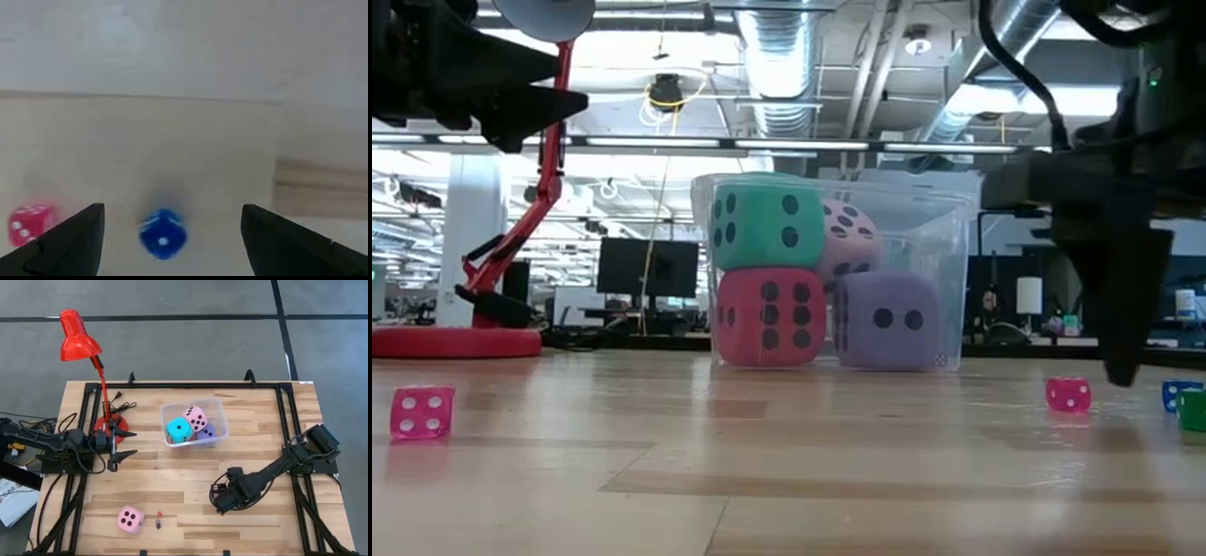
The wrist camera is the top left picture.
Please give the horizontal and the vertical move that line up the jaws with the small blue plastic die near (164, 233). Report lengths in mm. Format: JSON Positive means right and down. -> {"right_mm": -4, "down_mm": 7}
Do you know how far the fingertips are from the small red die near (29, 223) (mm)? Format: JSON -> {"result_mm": 54}
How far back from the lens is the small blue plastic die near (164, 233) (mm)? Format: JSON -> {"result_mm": 109}
